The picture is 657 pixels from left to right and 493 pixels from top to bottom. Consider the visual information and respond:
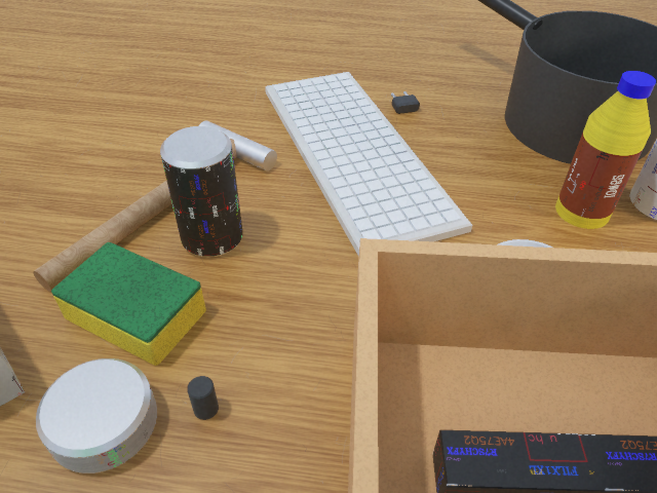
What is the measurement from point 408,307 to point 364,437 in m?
0.170

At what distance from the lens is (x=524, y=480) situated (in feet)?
1.297

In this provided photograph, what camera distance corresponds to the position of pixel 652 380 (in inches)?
19.67

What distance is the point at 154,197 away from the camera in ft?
2.076

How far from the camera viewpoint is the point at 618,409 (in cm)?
48.0

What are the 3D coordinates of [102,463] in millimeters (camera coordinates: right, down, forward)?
(-168, 161, 428)

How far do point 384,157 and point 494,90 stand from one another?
26.1cm

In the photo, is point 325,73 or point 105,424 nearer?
point 105,424

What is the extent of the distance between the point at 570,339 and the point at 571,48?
491 millimetres

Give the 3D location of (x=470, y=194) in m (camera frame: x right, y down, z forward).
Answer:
(0.168, -0.061, 0.680)

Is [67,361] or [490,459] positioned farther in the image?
[67,361]

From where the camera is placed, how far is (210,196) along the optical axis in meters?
0.544

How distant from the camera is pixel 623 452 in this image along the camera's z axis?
0.410 m

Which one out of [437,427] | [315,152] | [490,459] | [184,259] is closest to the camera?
[490,459]

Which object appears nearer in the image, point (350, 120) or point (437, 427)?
point (437, 427)

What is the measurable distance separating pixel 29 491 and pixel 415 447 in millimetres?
293

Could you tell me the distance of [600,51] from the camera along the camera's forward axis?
2.647 feet

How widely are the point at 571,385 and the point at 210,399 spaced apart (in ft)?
0.997

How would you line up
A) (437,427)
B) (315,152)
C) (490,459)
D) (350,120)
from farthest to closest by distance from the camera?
(350,120) → (315,152) → (437,427) → (490,459)

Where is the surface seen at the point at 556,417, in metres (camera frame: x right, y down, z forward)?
(0.188, 0.140, 0.474)

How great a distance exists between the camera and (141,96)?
2.722ft

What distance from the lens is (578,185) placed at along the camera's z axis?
61.5 cm

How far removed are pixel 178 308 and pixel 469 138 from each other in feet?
1.496
